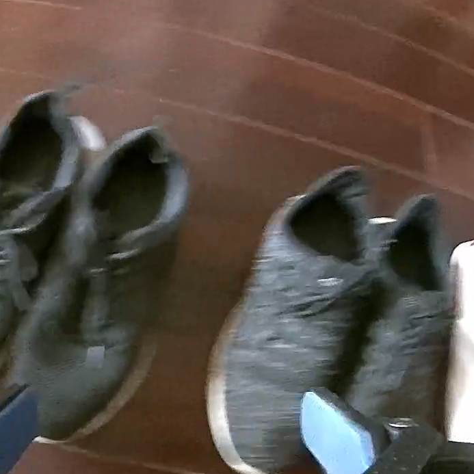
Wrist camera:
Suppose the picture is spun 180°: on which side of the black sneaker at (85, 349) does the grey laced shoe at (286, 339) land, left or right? left
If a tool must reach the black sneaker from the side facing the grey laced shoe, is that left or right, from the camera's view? right
